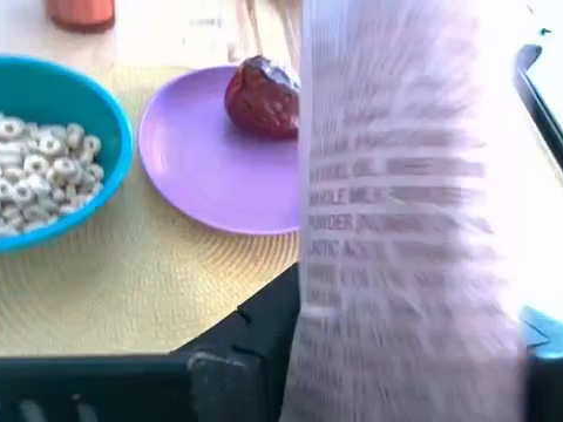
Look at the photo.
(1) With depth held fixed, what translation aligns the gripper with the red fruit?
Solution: About 7.6 cm left and 3.3 cm up.
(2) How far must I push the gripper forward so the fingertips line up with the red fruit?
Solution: Approx. 26.1 cm.
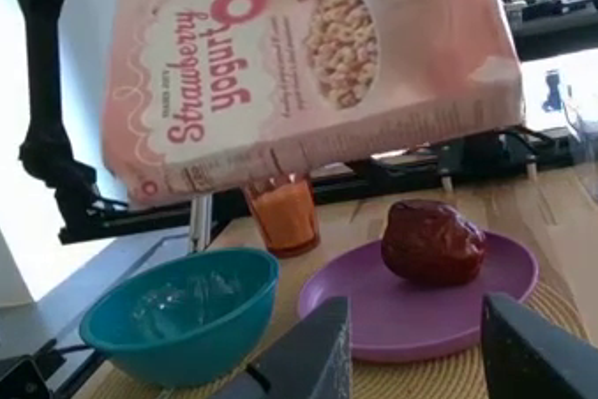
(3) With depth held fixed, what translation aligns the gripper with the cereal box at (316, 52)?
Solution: About 4.3 cm left and 2.7 cm up.
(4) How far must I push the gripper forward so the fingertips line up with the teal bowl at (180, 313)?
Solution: Approx. 33.8 cm.
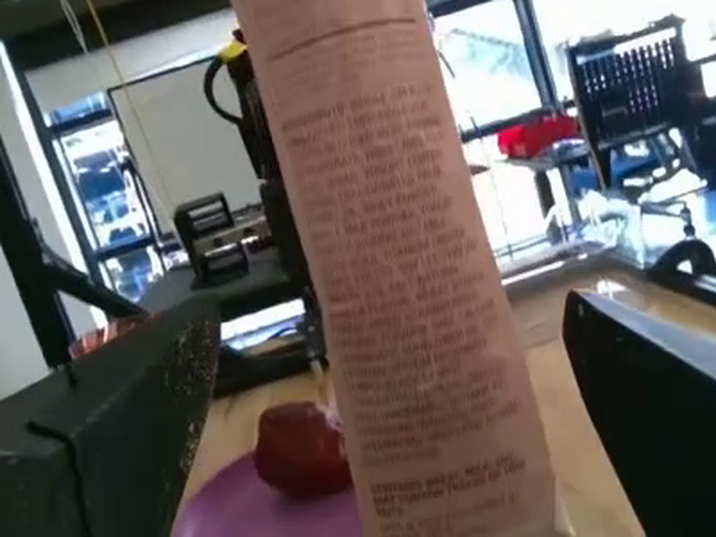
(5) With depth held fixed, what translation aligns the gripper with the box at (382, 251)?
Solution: About 0.1 cm left and 0.0 cm up.
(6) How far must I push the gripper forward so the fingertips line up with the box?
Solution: Approx. 3.0 cm.
